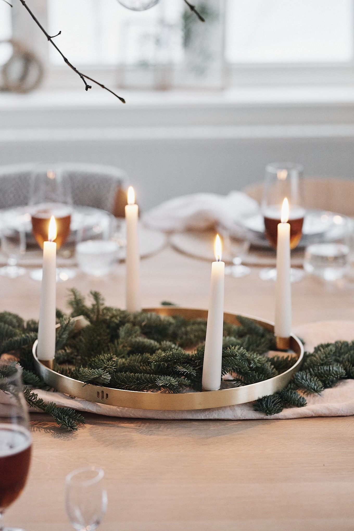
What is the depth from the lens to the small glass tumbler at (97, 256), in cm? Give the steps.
Edge pixels: (76, 249), (118, 249)
Real span parallel to the image plane ~ 6.8 cm
Span in pixels = 118 - 76 = 42 px
Focal length ~ 1270 px
Distance from the camera = focal length * real span / span in pixels = 1270 * 6.8 / 42 = 205.6 cm
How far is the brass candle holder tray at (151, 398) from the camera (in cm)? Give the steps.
Edge pixels: (33, 358), (303, 358)
Real span parallel to the image plane ~ 31.5 cm
Span in pixels = 303 - 33 = 270 px
Distance from the camera = focal length * real span / span in pixels = 1270 * 31.5 / 270 = 148.2 cm
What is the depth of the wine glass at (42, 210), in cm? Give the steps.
Edge pixels: (53, 168), (57, 281)
Real span parallel to the image plane ~ 17.7 cm
Span in pixels = sqrt((57 - 53)**2 + (281 - 168)**2) = 113 px
Distance from the camera = focal length * real span / span in pixels = 1270 * 17.7 / 113 = 198.9 cm
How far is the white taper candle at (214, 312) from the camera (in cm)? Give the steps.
Edge pixels: (218, 234), (207, 390)
Real span parallel to the image plane ~ 18.1 cm
Span in pixels = sqrt((218 - 207)**2 + (390 - 234)**2) = 156 px
Distance from the camera = focal length * real span / span in pixels = 1270 * 18.1 / 156 = 147.4 cm
